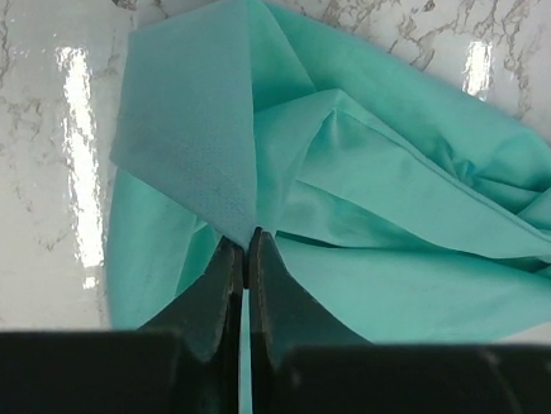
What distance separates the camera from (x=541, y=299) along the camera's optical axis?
0.33 meters

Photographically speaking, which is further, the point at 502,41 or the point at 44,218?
the point at 502,41

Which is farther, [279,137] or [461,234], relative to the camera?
[461,234]

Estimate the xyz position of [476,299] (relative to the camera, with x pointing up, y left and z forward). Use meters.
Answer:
(-0.058, -0.127, 0.322)

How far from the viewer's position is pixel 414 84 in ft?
0.88

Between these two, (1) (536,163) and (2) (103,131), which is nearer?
(2) (103,131)

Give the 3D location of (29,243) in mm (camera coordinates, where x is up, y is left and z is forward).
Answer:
(-20, 135, 267)

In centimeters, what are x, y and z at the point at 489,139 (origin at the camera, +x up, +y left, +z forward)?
(3.9, -12.2, 28.7)

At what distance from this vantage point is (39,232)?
266 millimetres

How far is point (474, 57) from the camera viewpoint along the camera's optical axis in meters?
0.29

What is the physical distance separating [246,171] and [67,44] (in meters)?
0.14

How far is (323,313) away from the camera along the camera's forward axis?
0.09 metres

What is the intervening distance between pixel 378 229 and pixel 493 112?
0.09 meters

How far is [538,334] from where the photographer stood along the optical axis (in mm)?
377

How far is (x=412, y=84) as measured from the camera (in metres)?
0.27

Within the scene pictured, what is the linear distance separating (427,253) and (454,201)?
0.04m

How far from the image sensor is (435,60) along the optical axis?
0.939 feet

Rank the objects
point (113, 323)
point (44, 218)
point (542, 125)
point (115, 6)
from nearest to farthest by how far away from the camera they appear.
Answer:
point (115, 6) → point (44, 218) → point (113, 323) → point (542, 125)

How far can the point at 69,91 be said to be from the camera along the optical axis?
9.68 inches

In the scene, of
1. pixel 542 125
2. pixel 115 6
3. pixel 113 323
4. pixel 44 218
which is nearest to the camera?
pixel 115 6

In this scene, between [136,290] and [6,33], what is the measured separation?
14.8 cm

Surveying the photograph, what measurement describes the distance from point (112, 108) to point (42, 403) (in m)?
0.24

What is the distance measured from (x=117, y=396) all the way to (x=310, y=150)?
236 millimetres
